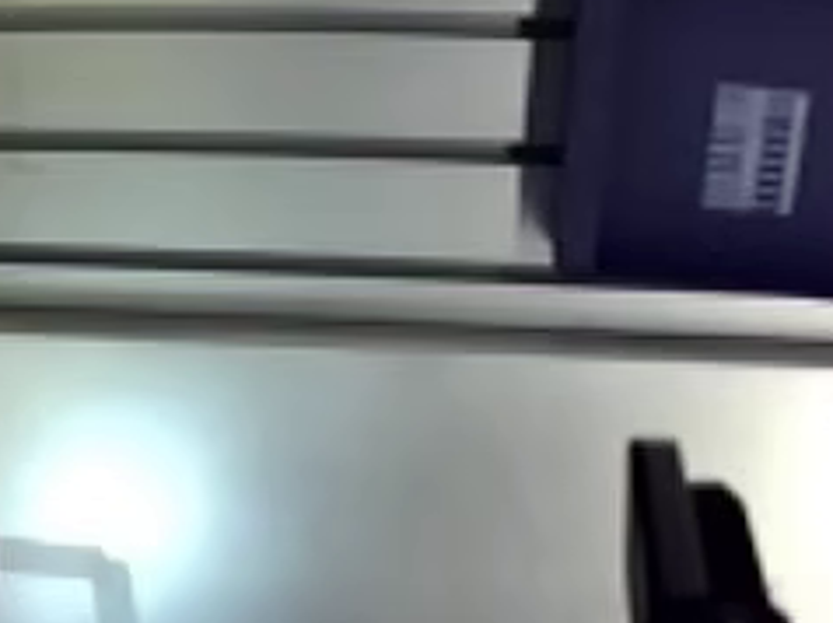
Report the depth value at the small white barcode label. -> Around 51.3 centimeters.
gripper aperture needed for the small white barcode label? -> Best guess: 3.9 centimeters.
